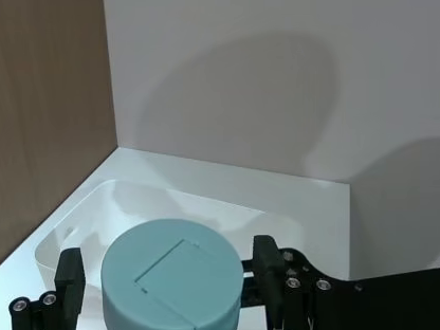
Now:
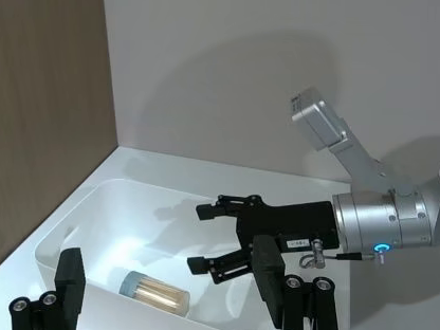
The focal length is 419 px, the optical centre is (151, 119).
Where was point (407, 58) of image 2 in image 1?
[406, 58]
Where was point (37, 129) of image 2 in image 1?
[36, 130]
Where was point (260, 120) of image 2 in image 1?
[259, 120]
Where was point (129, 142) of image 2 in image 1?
[129, 142]
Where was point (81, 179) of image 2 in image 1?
[81, 179]
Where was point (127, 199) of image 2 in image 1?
[126, 199]
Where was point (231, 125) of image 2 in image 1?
[230, 125]
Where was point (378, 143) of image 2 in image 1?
[376, 143]
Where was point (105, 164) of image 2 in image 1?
[104, 164]
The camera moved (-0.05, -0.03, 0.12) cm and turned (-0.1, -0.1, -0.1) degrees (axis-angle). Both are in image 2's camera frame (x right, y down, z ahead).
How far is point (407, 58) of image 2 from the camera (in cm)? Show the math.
In image 1: (406, 58)
Lens distortion: small
Without the rotation = (406, 58) rotated by (0.1, 0.1, 0.1) degrees = (407, 58)
Parallax in x = 407 - 407 = 0 px, too small to triangulate
Estimated depth ≈ 66.1 cm
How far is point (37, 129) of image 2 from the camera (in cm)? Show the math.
In image 1: (36, 130)
Lens distortion: small
Without the rotation = (36, 130) rotated by (0.1, 0.1, 0.1) degrees = (37, 129)
Parallax in x = 37 - 37 = 0 px, too small to triangulate
Estimated depth ≈ 69.1 cm
